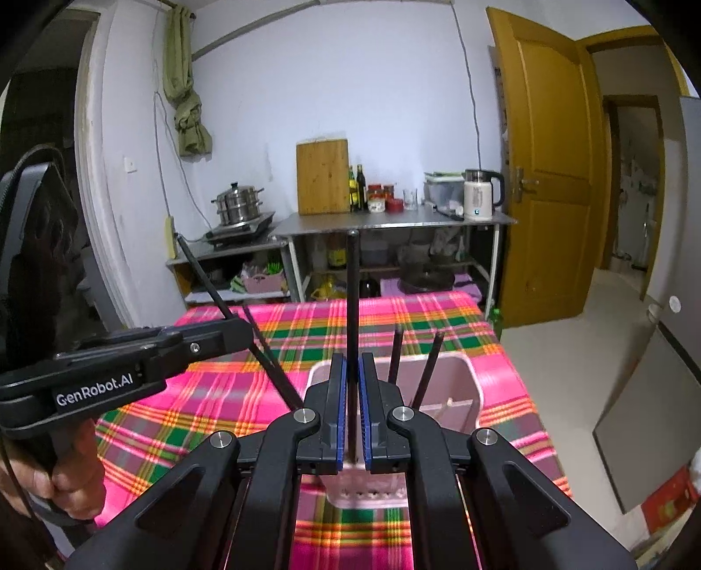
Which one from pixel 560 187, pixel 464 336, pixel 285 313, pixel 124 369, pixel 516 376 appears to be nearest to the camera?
pixel 124 369

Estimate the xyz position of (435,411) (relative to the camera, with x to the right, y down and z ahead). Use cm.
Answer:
(7.5, 10.2, 21.2)

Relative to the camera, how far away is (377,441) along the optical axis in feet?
0.23

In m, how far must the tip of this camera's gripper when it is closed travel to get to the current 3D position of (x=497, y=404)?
0.31

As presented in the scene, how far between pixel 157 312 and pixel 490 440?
1.57m

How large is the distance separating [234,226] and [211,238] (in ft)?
0.45

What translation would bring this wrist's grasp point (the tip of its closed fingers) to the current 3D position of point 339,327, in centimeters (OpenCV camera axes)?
(-2.0, 3.0, 42.0)

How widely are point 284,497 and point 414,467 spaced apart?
0.04 m

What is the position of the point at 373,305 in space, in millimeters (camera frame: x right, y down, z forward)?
(57, 24, 616)

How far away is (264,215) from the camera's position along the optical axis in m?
1.42

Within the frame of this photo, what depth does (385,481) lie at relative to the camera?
0.20m

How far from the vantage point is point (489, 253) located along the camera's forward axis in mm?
1352

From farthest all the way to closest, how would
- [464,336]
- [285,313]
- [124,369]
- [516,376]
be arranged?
[285,313], [464,336], [516,376], [124,369]

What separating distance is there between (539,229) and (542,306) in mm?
538

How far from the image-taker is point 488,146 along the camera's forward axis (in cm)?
134.5

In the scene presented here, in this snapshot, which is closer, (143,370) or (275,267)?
(143,370)

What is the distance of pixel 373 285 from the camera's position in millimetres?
1670

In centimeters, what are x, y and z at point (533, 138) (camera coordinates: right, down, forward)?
(95.7, -81.2, 97.7)

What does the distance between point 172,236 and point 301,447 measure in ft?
5.17

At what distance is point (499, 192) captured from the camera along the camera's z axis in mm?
1102

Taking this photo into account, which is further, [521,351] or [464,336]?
[521,351]

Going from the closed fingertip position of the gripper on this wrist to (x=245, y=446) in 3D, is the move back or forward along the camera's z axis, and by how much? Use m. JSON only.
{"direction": "back", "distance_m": 0.061}

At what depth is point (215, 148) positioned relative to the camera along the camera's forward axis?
1.42m

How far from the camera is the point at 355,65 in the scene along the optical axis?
1173mm

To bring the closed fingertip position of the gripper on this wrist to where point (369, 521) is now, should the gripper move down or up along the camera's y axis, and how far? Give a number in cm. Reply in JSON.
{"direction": "down", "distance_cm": 20.4}

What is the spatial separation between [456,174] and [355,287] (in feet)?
4.87
